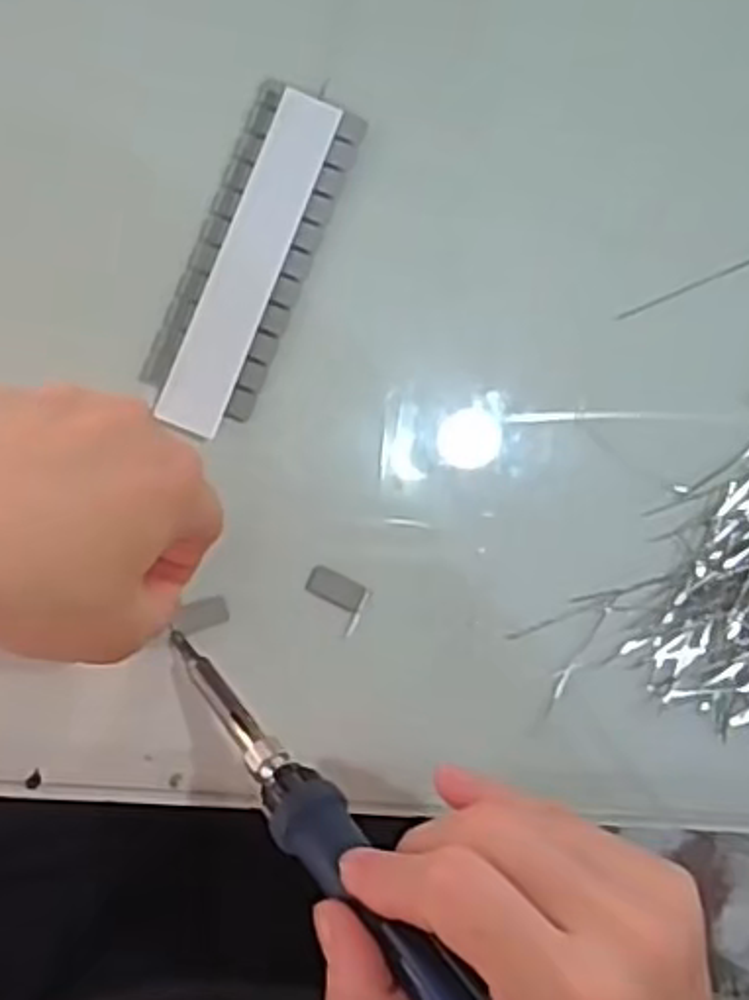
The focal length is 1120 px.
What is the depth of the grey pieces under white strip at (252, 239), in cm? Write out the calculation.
Endpoints: (317, 97), (181, 430)
Actual span ≈ 12.5 cm
Apparent span = √((317 − 181)² + (430 − 97)²) = 360 px
Distance from the camera = focal length × actual span / apparent span = 1120 × 12.5 / 360 = 38.9 cm
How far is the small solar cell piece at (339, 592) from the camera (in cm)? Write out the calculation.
Endpoints: (309, 574), (363, 602)
Actual span ≈ 2.1 cm
Apparent span = √((363 − 309)² + (602 − 574)²) = 61 px
Distance from the camera = focal length × actual span / apparent span = 1120 × 2.1 / 61 = 38.6 cm
